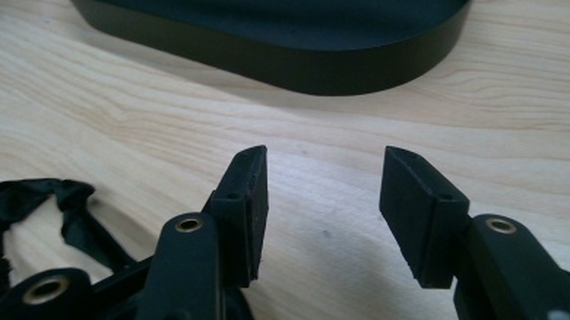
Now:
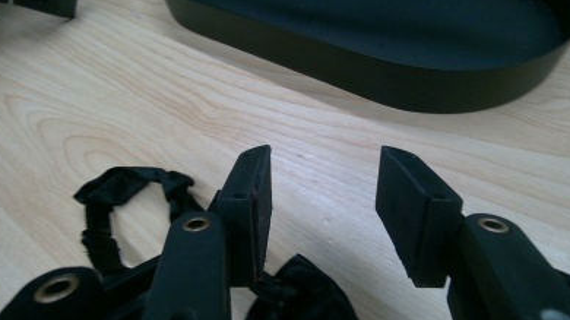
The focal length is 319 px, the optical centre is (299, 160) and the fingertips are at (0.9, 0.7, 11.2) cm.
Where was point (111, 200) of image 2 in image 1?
[8, 217]
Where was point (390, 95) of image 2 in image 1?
[303, 82]
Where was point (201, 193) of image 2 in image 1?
[105, 200]
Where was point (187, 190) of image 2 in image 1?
[88, 198]
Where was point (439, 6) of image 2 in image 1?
out of view
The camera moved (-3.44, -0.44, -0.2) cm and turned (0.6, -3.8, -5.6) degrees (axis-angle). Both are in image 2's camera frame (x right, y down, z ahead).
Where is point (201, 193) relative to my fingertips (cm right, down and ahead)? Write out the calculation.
In image 1: (105, 200)
Lens distortion: small
With the camera's turn undone = (105, 200) rotated by (-0.6, 3.8, 5.6) degrees = (130, 184)
Parallax in x = 130 − 201 = -71 px
Pixels from centre = 130 − 299 = -169 px
Depth = (focal length × move right − pixels from centre × move ahead) / parallax = (319 × (-3.44) − (-169) × (-0.2)) / (-71) = (-1097.36 − 33.8) / (-71) = -1131.16 / (-71) = 15.9 cm
Right of the camera = (x − centre x) × depth / focal length = (201 − 299) × 15.9 / 319 = -4.9 cm
Down from the camera = (y − centre y) × depth / focal length = (193 − 160) × 15.9 / 319 = 1.6 cm
From the fingertips = (right, down, depth) − fingertips = (-4.9, 1.6, 15.9) − (0.9, 0.7, 11.2) = (-5.8, 0.9, 4.7) cm
If I closed now, would that point be between the fingertips? no
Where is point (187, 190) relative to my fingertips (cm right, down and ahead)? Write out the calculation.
In image 1: (88, 198)
Lens distortion: small
With the camera's turn undone = (88, 198) rotated by (-0.6, 3.8, 5.6) degrees = (114, 181)
Parallax in x = 114 − 187 = -73 px
Pixels from centre = 114 − 299 = -185 px
Depth = (focal length × move right − pixels from centre × move ahead) / parallax = (319 × (-3.44) − (-185) × (-0.2)) / (-73) = (-1097.36 − 37) / (-73) = -1134.36 / (-73) = 15.5 cm
Right of the camera = (x − centre x) × depth / focal length = (187 − 299) × 15.5 / 319 = -5.4 cm
Down from the camera = (y − centre y) × depth / focal length = (190 − 160) × 15.5 / 319 = 1.5 cm
From the fingertips = (right, down, depth) − fingertips = (-5.4, 1.5, 15.5) − (0.9, 0.7, 11.2) = (-6.3, 0.8, 4.3) cm
If I closed now, would that point be between the fingertips? no
